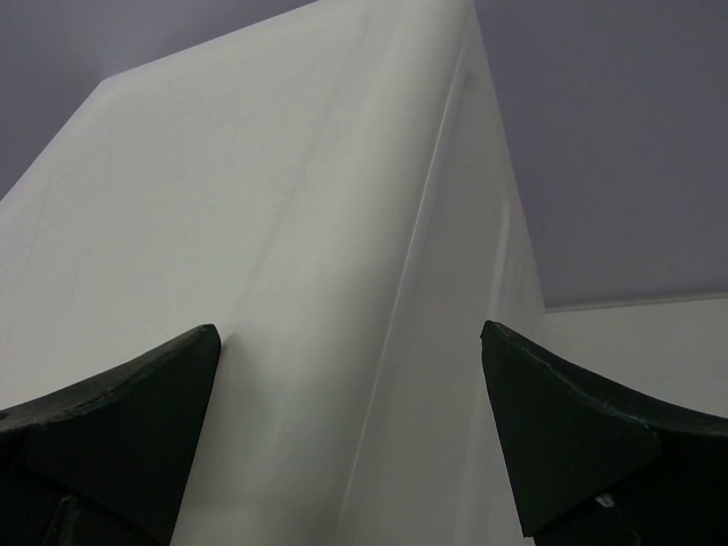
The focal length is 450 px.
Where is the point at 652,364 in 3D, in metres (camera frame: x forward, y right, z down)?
(0.507, 0.326, 0.101)

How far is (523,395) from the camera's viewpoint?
0.11 meters

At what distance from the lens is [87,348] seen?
0.18 m

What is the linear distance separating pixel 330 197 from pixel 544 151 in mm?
328

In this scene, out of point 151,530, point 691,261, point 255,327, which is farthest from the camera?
point 691,261

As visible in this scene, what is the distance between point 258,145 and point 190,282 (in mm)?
75

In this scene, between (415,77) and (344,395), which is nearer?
(344,395)

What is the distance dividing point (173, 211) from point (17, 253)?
122 millimetres

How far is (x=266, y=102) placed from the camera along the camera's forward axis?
9.01 inches

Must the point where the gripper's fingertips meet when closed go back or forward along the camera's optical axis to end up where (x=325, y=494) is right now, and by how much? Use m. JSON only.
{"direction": "back", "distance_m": 0.033}

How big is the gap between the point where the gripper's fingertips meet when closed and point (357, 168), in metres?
0.06

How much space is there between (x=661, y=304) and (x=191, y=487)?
0.58 meters

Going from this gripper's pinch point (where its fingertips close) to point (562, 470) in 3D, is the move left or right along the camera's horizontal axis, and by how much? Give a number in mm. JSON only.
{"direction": "right", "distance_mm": 44}

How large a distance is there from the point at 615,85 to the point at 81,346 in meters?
0.40

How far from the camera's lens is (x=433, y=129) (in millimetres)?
181

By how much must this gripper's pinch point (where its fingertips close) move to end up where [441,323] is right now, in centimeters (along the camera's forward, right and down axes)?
(3.8, 3.7, 0.0)

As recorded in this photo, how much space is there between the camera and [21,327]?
0.21 meters

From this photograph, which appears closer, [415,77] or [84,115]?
[415,77]

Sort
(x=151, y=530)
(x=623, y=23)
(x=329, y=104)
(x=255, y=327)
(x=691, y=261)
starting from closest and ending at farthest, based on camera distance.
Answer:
1. (x=151, y=530)
2. (x=255, y=327)
3. (x=329, y=104)
4. (x=623, y=23)
5. (x=691, y=261)

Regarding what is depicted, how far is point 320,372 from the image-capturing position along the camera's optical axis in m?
0.13

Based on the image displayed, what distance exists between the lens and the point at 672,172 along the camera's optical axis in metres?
0.40

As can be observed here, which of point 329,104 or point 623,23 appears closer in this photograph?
point 329,104

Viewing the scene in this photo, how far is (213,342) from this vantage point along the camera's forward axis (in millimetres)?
143

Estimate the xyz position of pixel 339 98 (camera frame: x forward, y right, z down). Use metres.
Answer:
(0.199, -0.012, -0.079)

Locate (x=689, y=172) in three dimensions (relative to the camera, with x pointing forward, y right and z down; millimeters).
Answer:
(398, 290, -93)

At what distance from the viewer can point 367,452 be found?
5.17 inches

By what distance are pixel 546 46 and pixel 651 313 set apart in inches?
14.04
